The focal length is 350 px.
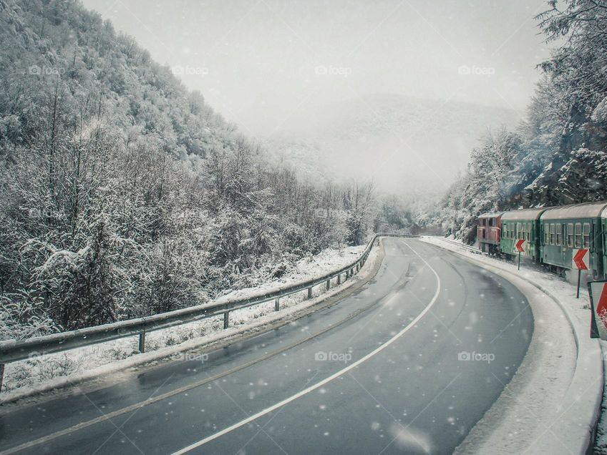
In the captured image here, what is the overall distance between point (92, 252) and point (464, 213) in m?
58.0

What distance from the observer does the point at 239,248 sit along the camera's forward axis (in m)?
25.5

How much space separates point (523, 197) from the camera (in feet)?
121

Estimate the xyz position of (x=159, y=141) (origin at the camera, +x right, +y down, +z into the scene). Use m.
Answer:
(-26.78, -16.07, 66.49)

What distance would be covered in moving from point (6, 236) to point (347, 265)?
14.7m

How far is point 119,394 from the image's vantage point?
5.91 meters

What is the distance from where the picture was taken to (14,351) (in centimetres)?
601

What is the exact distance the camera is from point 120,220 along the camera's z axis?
14904 mm

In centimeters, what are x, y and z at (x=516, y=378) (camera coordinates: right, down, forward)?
(397, 282, 634)

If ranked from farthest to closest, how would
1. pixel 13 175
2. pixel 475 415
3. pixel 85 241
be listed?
pixel 13 175
pixel 85 241
pixel 475 415

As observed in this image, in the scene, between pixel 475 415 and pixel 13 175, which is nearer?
pixel 475 415

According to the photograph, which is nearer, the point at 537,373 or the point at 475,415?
the point at 475,415

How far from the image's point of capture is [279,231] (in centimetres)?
3049

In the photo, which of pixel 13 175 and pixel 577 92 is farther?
pixel 13 175

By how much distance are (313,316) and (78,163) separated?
8.93 m

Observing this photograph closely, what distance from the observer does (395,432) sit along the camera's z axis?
4.65m

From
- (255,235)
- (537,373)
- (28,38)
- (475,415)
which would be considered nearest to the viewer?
(475,415)

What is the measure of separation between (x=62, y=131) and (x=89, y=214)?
3.67 meters

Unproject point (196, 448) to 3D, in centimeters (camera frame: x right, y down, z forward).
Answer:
(-131, 271, 436)

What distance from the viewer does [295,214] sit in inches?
1360

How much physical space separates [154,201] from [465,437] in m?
19.0

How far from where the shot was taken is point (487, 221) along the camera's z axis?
3388cm

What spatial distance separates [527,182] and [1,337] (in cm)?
4597
